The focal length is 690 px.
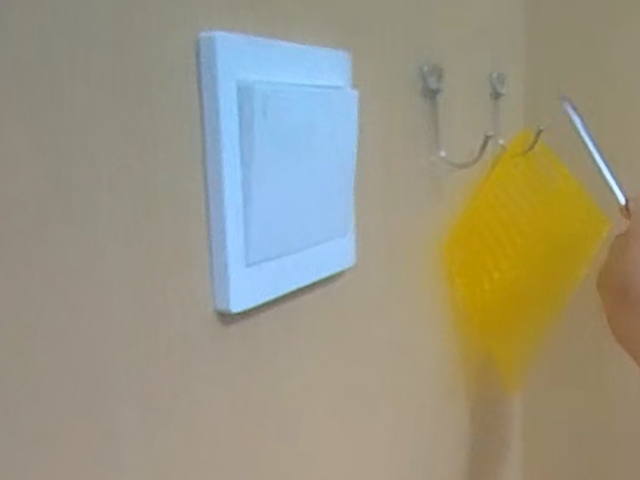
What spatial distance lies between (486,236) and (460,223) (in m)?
0.024

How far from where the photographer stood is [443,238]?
390mm

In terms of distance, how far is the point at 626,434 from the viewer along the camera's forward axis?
574 millimetres

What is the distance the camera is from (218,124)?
0.206 meters

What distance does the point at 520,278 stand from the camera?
422 millimetres

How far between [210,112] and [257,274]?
55 mm

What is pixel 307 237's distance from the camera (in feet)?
0.824

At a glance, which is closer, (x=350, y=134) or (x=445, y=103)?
(x=350, y=134)

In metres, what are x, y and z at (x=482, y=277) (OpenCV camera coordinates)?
(0.095, 0.022, 0.403)

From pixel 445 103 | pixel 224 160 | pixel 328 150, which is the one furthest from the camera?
pixel 445 103

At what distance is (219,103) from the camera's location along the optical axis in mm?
205

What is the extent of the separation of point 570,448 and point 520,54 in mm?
326

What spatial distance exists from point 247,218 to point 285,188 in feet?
0.073

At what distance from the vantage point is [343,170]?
0.869 ft

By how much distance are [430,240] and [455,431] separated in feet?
0.395

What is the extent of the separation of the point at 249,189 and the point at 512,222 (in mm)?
250

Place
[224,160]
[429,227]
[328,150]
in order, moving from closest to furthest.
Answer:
[224,160]
[328,150]
[429,227]

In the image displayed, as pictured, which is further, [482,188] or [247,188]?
[482,188]

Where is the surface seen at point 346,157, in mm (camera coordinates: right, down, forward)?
(10, -32, 266)

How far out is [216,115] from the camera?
0.673 feet

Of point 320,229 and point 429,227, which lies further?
point 429,227

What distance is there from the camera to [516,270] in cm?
41.9

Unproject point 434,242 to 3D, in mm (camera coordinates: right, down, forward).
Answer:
(65, 1, 389)
